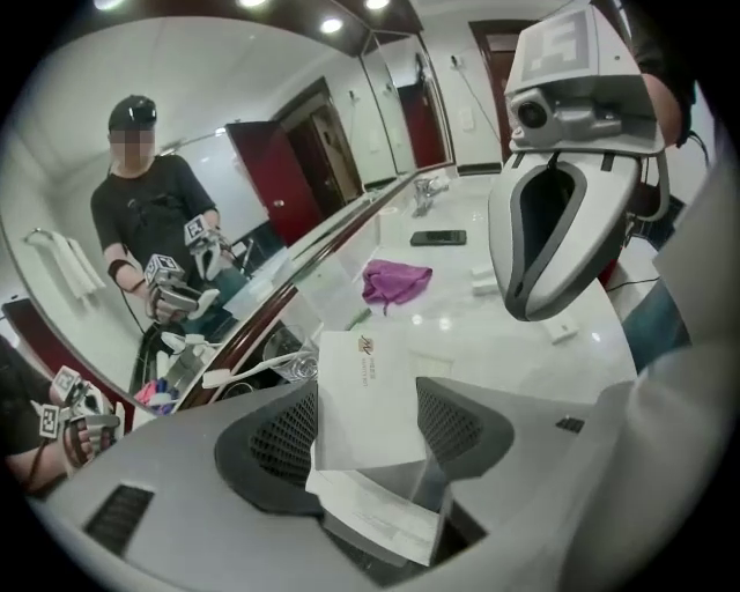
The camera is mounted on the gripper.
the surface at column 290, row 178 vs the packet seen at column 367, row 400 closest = packet seen at column 367, row 400
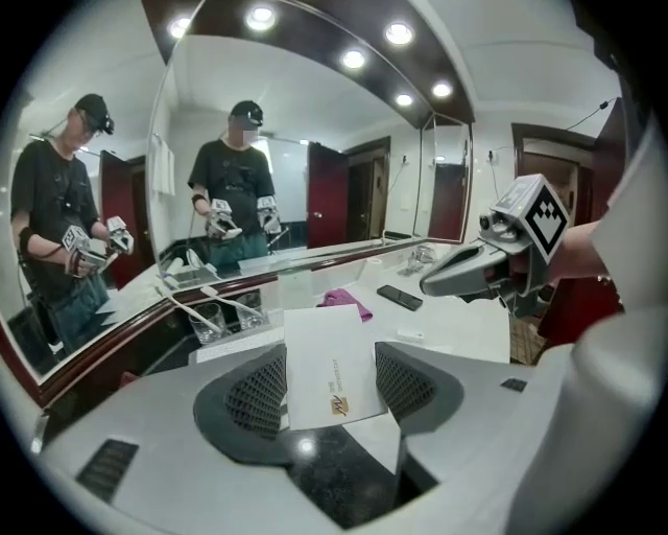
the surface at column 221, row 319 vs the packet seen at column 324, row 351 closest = packet seen at column 324, row 351
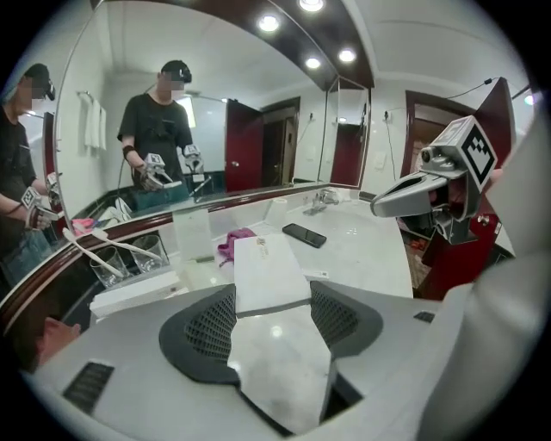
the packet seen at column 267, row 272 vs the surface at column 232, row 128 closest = packet seen at column 267, row 272
